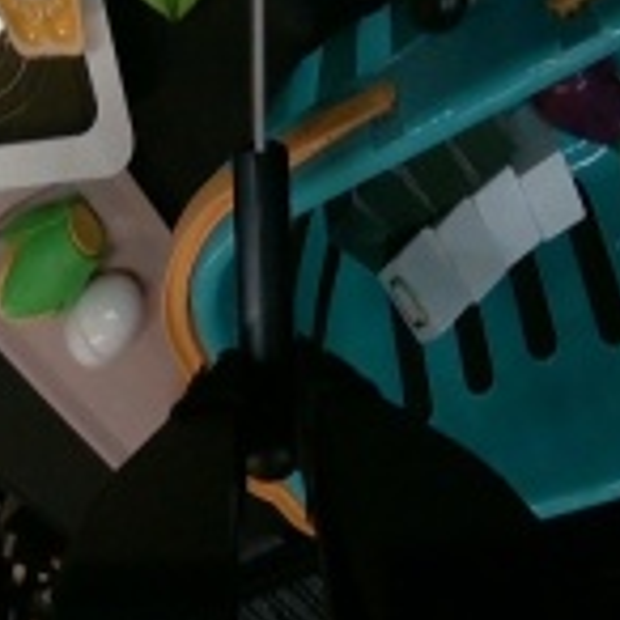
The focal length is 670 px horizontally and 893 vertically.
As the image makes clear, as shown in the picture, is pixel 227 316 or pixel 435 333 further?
pixel 435 333

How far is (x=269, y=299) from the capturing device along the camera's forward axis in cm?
12.7

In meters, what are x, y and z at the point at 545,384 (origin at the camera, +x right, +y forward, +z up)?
(0.117, 0.348, -0.028)

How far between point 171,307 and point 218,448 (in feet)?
0.550

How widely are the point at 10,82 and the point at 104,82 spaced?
0.047 metres

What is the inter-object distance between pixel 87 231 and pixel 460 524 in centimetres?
33.7

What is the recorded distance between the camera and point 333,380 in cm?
11.9

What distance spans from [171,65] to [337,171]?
0.163 m

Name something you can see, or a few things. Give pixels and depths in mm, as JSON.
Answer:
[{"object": "teal basket", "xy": [537, 227], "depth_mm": 350}]

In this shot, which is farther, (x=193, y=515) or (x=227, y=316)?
(x=227, y=316)

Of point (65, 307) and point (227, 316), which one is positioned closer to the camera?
point (227, 316)

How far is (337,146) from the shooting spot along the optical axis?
0.719 ft

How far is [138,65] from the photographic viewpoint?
0.343 m

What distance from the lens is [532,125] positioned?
34.4 centimetres

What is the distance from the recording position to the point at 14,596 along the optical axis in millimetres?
1829

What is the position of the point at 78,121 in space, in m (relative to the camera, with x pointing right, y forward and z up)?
(-0.116, 0.322, 0.071)

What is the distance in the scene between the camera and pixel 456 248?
0.347 m

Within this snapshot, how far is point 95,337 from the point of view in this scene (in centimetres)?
40.1
